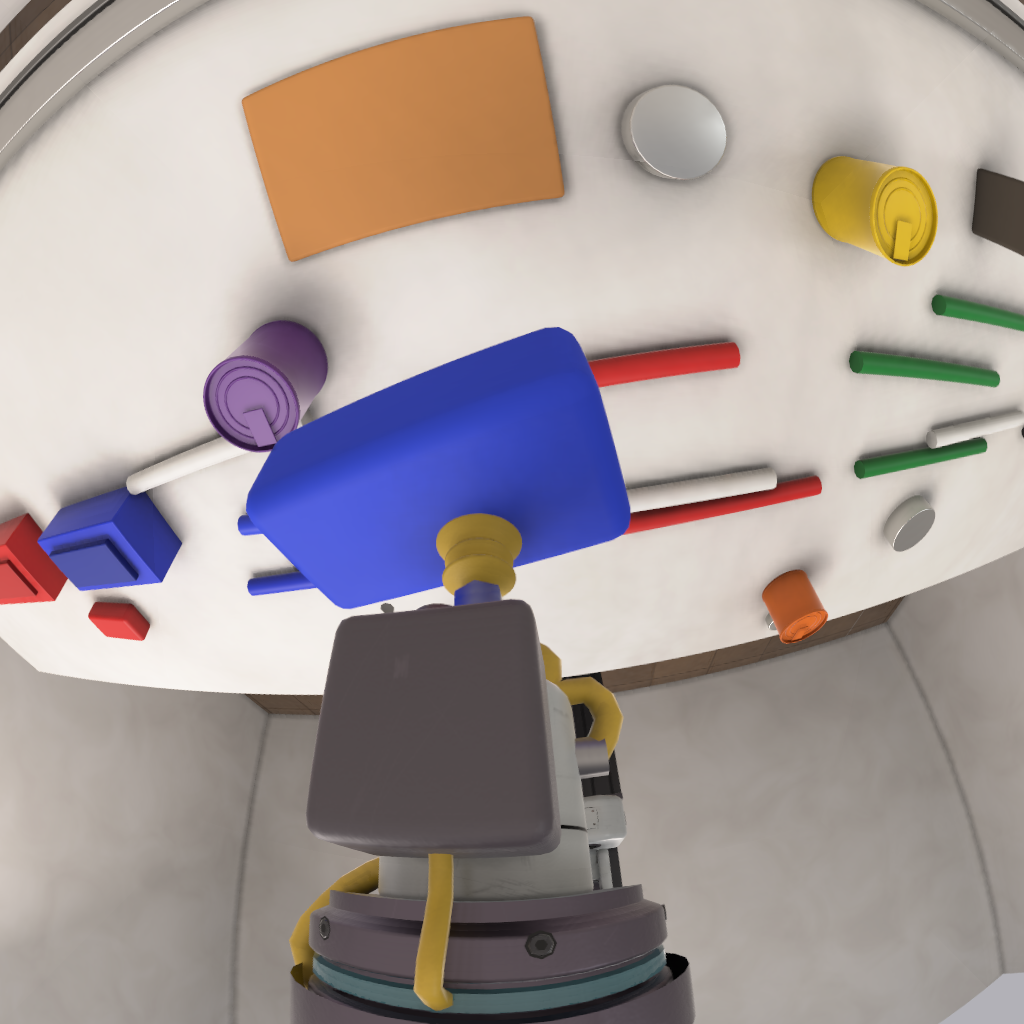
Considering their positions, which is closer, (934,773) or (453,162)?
(453,162)

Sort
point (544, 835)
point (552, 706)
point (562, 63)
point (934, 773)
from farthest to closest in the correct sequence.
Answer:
point (934, 773)
point (562, 63)
point (552, 706)
point (544, 835)

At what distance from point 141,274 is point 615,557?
44.4 cm

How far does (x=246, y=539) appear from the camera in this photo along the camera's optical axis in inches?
14.52

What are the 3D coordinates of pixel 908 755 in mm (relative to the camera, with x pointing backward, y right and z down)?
(-1718, 2376, 1459)

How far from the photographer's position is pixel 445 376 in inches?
4.81

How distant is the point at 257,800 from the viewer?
2.19 m

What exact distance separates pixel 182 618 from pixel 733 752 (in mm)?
2620

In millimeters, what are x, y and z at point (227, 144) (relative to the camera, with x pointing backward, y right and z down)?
(-163, -161, -209)

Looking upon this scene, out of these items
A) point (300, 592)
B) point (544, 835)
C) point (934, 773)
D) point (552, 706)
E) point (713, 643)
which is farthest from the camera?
point (934, 773)

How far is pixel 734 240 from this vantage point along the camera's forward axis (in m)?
0.22

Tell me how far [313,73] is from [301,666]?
0.60m

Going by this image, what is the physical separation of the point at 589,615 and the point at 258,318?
1.326 ft

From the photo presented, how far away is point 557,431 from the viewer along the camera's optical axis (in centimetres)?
10.6

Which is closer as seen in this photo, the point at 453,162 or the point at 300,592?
the point at 453,162

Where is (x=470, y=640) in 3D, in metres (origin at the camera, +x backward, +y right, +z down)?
(-0.061, -0.006, 0.018)

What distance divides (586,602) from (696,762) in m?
2.30

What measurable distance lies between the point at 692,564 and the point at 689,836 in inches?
88.79

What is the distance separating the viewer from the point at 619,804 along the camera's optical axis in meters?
0.71

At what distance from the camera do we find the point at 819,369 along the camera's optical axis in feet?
0.92

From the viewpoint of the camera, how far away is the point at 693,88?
0.16 m

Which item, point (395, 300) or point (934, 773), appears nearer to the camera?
point (395, 300)

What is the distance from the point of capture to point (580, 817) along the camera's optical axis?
0.227ft
